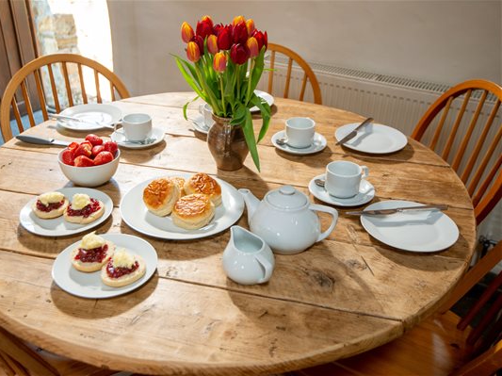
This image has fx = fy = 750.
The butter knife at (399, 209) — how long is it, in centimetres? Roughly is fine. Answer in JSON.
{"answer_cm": 22}

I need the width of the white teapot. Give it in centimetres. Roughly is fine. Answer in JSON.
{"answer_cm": 18}

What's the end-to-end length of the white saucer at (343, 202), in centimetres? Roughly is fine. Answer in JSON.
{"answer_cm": 15}

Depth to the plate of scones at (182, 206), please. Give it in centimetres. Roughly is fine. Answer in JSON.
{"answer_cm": 159}

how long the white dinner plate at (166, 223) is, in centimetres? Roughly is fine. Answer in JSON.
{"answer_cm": 26}

